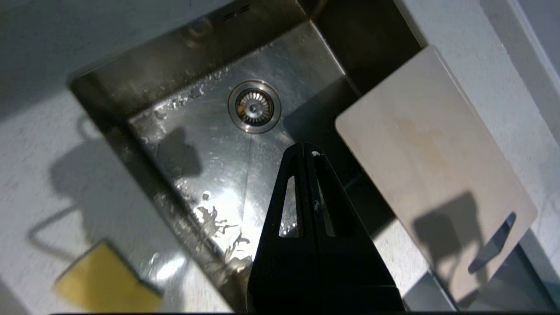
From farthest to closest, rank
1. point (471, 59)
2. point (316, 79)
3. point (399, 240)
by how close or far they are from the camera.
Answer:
point (316, 79) > point (471, 59) > point (399, 240)

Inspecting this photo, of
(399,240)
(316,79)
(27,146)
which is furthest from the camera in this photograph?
(316,79)

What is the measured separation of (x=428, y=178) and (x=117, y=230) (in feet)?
1.584

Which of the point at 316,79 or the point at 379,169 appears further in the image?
the point at 316,79

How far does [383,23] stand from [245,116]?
32.9cm

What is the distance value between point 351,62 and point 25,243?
0.646 metres

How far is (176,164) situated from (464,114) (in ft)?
1.875

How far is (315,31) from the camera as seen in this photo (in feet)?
2.233

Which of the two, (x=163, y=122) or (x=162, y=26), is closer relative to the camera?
(x=162, y=26)

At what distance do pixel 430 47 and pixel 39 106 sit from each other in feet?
2.001

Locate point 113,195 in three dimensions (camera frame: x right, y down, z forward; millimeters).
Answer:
(-209, 43, 352)

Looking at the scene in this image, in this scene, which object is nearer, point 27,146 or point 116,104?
point 27,146

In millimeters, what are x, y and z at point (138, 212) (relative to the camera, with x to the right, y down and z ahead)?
(-178, 64, 353)

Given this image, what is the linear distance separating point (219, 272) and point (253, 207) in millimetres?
145

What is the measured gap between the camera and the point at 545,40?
0.507 meters

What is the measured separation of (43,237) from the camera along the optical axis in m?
0.327

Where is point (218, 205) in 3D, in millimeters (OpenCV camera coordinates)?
(-131, 93, 591)

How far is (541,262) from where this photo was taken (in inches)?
22.83

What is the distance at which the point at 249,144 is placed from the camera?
0.633 meters

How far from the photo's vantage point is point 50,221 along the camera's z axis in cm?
33.1

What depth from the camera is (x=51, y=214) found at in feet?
1.090

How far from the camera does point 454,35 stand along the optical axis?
54.7cm

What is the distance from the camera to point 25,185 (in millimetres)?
328
